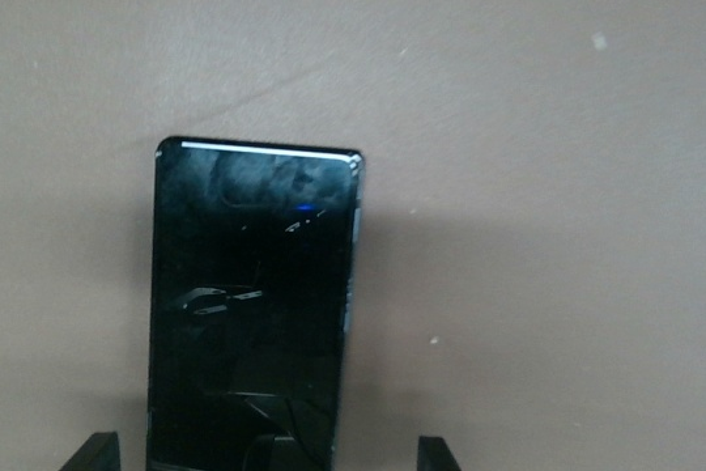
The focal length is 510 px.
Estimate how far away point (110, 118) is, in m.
0.181
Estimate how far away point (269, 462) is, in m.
0.191
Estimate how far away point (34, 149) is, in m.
0.183
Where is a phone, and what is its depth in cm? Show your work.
Position in the image: (255, 232)
Edge pixels: (150, 341), (342, 356)
Size in pixels = √((342 - 150)² + (356 - 341)²) = 193 px
Real size ≈ 7.0 cm
Distance from the camera = focal length × real size / size in pixels = 510 × 7.0 / 193 = 18.5 cm
